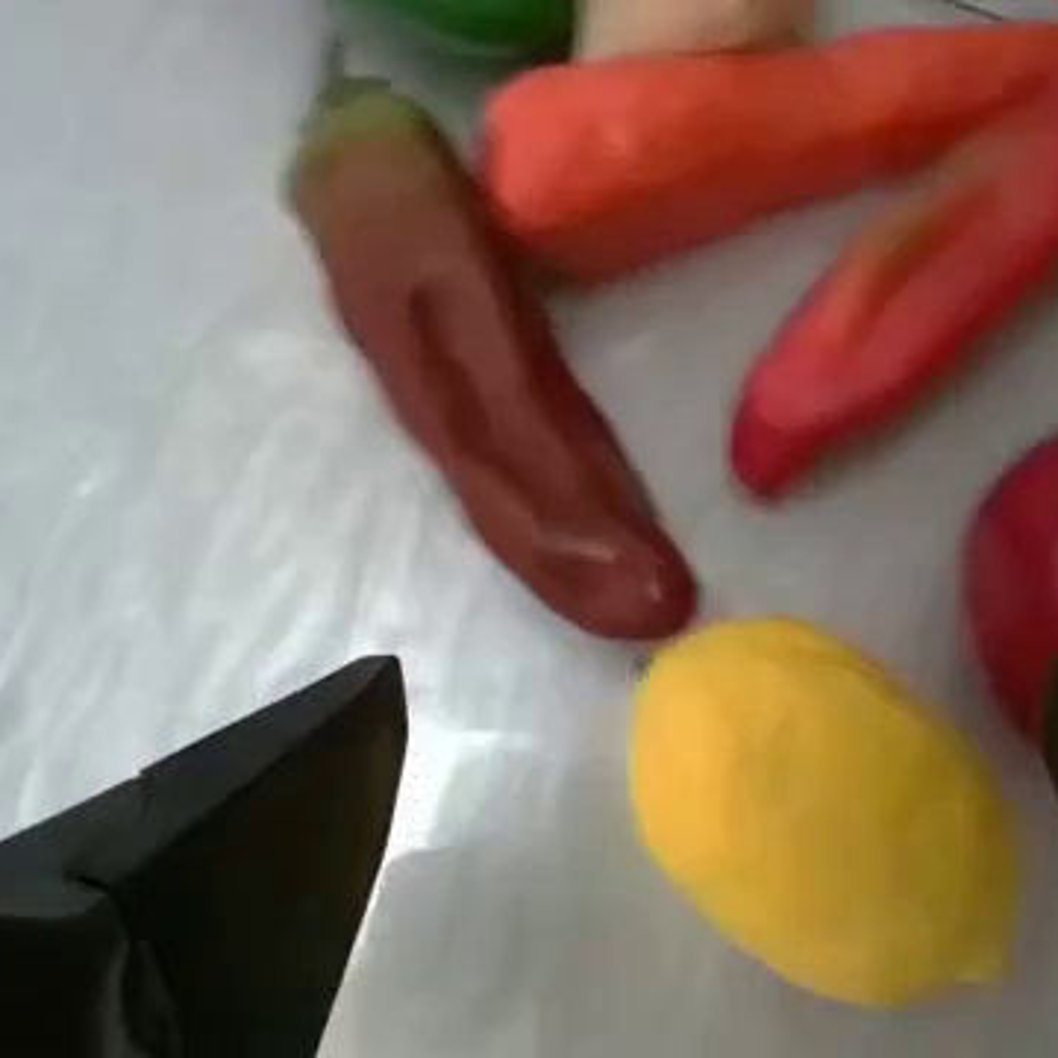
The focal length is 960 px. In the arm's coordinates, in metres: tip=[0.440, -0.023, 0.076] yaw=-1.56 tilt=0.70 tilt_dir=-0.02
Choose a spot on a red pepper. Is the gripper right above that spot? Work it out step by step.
Red pepper: at (1041, 186)
Going straight down, the gripper lands at: (696, 750)
Gap right in the image ≈ 0.070 m
Gap up in the image ≈ 0.106 m
Image right, in the arm's axes = (cos(yaw), sin(yaw)) = (cos(-1.56), sin(-1.56)) = (0.011, -1.000)
Image up, in the arm's axes = (-sin(yaw), cos(yaw)) = (1.000, 0.011)
Move = gap right × image right + gap up × image up = 0.070 × (0.011, -1.000) + 0.106 × (1.000, 0.011) = (0.107, -0.069) m
Target = tip + move = (0.440, -0.023) + (0.107, -0.069) = (0.547, -0.092) m
Distance to move = √(0.107² + (-0.069)²) = 0.127 m
Lined up (within 0.02 m)? 0.127 ≥ 0.02, so no
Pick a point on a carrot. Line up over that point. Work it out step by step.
Carrot: at (648, 148)
Going straight down, the gripper lands at: (696, 750)
Gap right in the image ≈ -0.006 m
Gap up in the image ≈ 0.116 m
Image right, in the arm's axes = (cos(yaw), sin(yaw)) = (cos(-1.56), sin(-1.56)) = (0.011, -1.000)
Image up, in the arm's axes = (-sin(yaw), cos(yaw)) = (1.000, 0.011)
Move = gap right × image right + gap up × image up = -0.006 × (0.011, -1.000) + 0.116 × (1.000, 0.011) = (0.116, 0.007) m
Target = tip + move = (0.440, -0.023) + (0.116, 0.007) = (0.556, -0.016) m
Distance to move = √(0.116² + 0.007²) = 0.116 m
Lined up already (within 0.02 m)? 0.116 ≥ 0.02, so no
